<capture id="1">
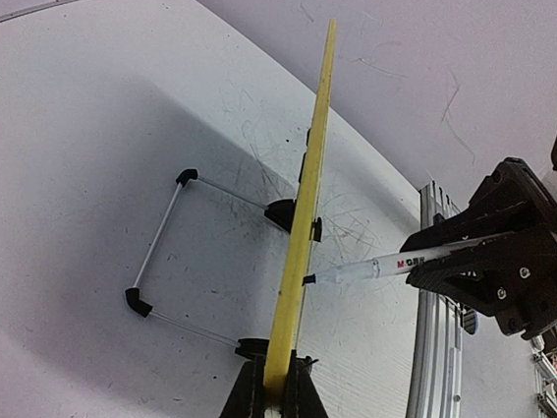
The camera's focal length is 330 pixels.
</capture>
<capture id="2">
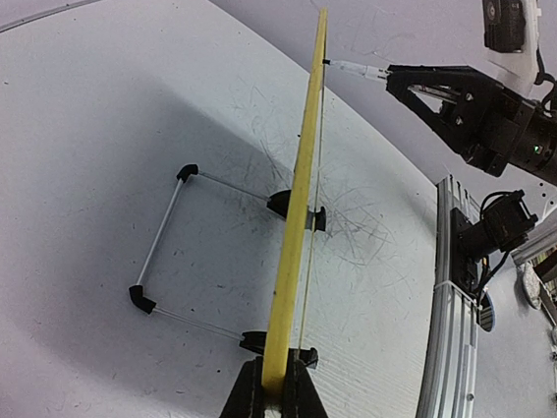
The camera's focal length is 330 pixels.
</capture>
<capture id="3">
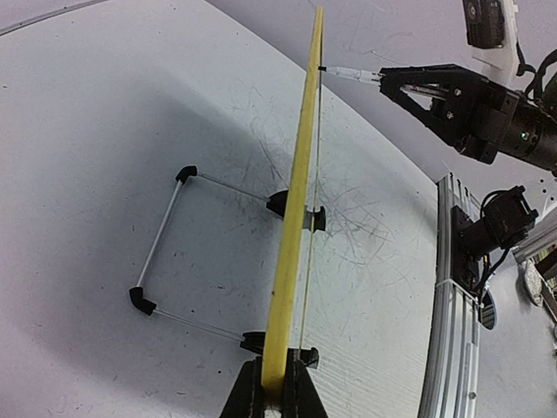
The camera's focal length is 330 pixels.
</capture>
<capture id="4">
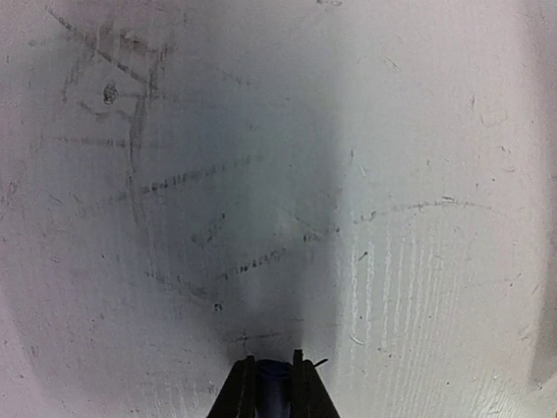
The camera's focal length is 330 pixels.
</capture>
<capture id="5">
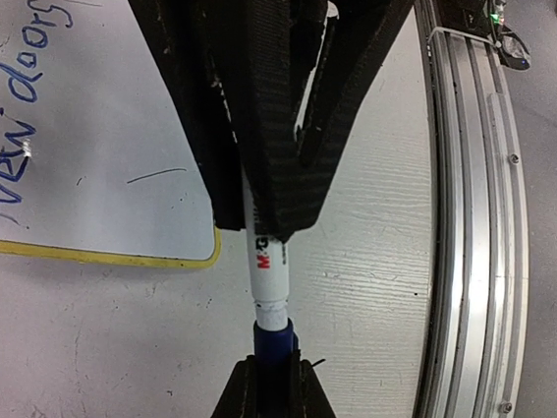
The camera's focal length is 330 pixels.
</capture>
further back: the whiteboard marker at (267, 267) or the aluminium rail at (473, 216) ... the aluminium rail
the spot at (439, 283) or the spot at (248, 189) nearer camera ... the spot at (248, 189)
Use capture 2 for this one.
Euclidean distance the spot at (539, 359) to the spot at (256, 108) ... 0.812 m
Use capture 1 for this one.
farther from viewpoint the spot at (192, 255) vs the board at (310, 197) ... the spot at (192, 255)
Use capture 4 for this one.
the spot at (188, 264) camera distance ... 0.088 m
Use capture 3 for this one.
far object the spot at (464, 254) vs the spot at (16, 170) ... the spot at (464, 254)
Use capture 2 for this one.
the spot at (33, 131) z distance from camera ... 0.264 m
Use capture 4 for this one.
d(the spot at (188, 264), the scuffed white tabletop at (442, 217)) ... 0.079 m
